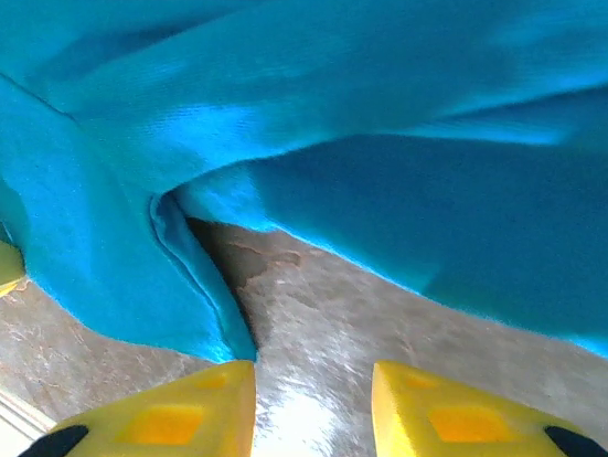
Prompt: What's the camera depth reading for the spot at (172, 67)?
Response: Approximately 3.5 inches.

Prompt: What's the camera depth reading for the spot at (329, 118)?
Response: Approximately 3.1 inches.

Prompt: What's the camera depth reading for the spot at (159, 410)?
Response: Approximately 2.8 inches.

Prompt: What's the camera depth reading for the spot at (499, 121)?
Response: Approximately 2.9 inches.

Prompt: What's the camera depth reading for the spot at (403, 193)?
Response: Approximately 3.4 inches.

Prompt: What's the camera depth reading for the spot at (446, 411)?
Response: Approximately 2.8 inches.

Prompt: Based on this photo, what's the distance between the spot at (172, 67) and the spot at (446, 411)?
Response: Approximately 3.2 inches.

